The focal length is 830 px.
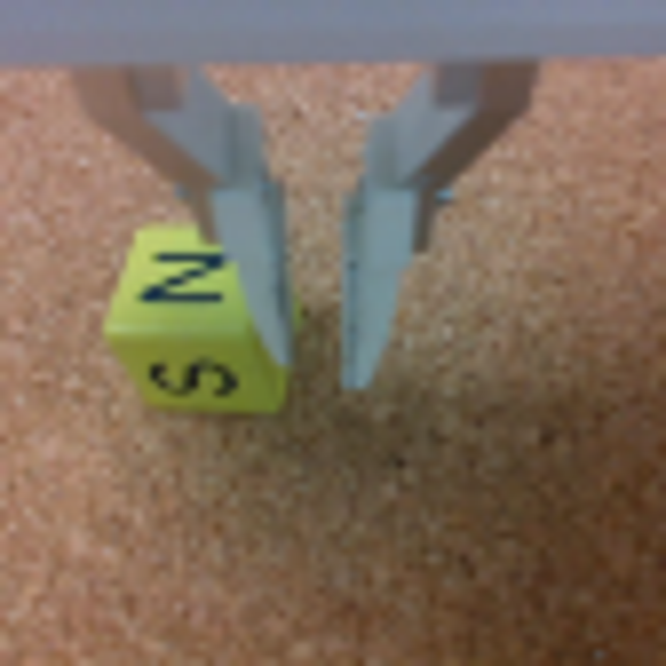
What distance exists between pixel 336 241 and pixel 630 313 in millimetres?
83

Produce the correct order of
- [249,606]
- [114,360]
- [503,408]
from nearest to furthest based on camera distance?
[249,606]
[503,408]
[114,360]

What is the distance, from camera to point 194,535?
0.638 feet

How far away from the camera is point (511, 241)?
0.234m

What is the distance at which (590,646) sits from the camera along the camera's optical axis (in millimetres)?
169

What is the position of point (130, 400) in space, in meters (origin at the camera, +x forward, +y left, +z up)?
(0.219, 0.055, -0.017)

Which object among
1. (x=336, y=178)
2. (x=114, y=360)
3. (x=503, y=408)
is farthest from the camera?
(x=336, y=178)

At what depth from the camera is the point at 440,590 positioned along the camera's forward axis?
179 mm

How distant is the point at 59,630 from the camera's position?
186 mm

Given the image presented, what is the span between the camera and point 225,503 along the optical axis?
198mm

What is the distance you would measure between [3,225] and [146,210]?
0.046 meters

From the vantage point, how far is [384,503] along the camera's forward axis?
0.193m

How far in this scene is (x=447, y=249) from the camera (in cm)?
23.5

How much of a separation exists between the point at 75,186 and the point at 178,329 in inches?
4.36

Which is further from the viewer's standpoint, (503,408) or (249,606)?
(503,408)

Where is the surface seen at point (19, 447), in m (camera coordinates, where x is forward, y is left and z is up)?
(0.215, 0.082, -0.029)

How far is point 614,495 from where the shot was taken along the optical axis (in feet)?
0.612

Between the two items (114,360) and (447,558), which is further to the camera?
(114,360)

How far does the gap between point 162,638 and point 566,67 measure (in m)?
0.210

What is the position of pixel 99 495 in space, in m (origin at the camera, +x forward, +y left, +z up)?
(0.204, 0.059, -0.039)

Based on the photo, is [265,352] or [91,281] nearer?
[265,352]

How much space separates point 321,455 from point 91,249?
104 mm

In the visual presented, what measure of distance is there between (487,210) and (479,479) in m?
0.086
